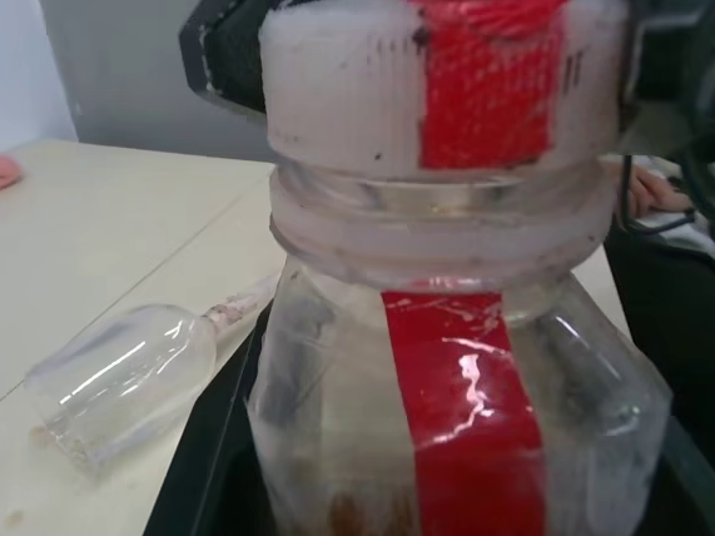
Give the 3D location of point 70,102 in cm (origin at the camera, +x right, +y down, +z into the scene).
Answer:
(-48.1, -27.9, 82.4)

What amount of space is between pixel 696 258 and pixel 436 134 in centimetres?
95.8

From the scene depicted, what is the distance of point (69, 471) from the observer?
274 millimetres

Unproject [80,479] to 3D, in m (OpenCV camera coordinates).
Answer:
(-0.150, 0.115, 0.270)

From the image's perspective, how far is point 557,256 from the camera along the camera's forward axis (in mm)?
61

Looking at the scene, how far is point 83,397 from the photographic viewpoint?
0.895 ft

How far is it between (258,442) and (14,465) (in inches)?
11.61

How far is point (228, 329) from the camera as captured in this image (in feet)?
1.105

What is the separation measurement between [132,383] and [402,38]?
0.272 meters

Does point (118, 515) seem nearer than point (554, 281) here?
No

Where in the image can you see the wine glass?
[124, 373]

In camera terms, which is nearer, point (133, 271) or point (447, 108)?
point (447, 108)

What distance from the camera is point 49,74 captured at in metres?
0.788

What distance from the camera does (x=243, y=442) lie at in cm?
6.2

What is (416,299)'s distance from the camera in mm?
61

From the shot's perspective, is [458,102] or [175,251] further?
[175,251]

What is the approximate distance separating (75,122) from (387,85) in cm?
94.7

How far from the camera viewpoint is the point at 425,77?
0.185ft
